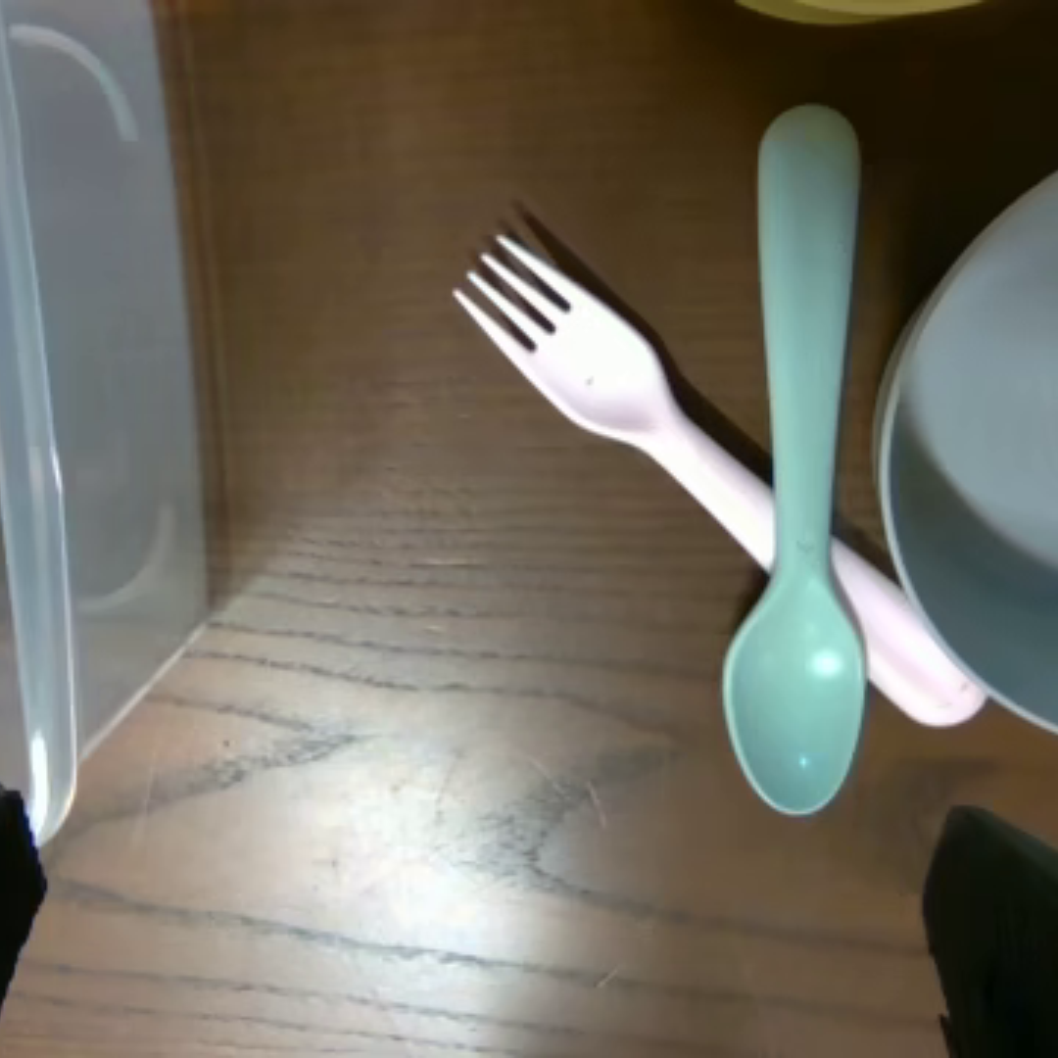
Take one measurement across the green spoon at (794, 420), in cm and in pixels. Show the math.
True span ≈ 16.7 cm
Opposite edges: (794, 110), (794, 812)
Apparent span = 812 − 110 = 702 px
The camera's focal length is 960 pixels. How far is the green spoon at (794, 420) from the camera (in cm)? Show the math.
Depth = focal length × true span / apparent span = 960 × 16.7 / 702 = 22.8 cm
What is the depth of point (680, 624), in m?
0.240
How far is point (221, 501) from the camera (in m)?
0.248
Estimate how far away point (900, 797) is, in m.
0.242
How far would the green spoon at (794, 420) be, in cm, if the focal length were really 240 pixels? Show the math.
Depth = focal length × true span / apparent span = 240 × 16.7 / 702 = 5.7 cm
